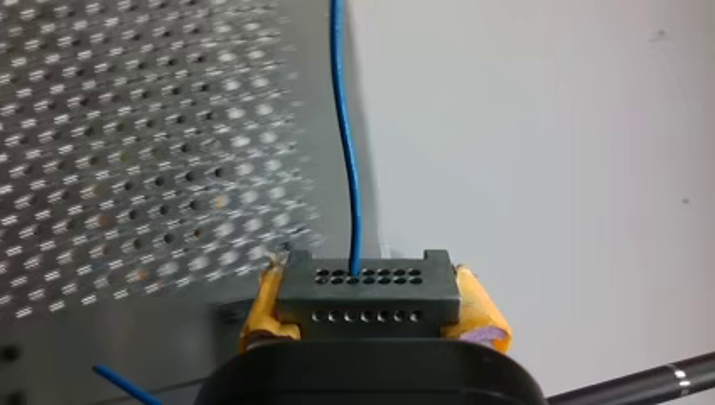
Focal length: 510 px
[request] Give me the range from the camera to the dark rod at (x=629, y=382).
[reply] approximately 44.5 cm
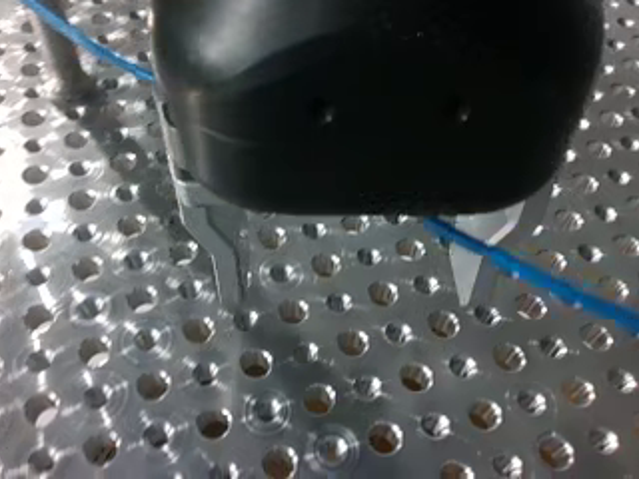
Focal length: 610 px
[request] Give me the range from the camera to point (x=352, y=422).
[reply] approximately 16.0 cm
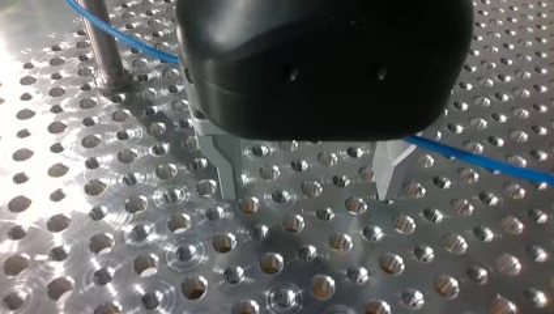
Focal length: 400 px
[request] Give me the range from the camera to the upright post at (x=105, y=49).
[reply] approximately 19.2 cm
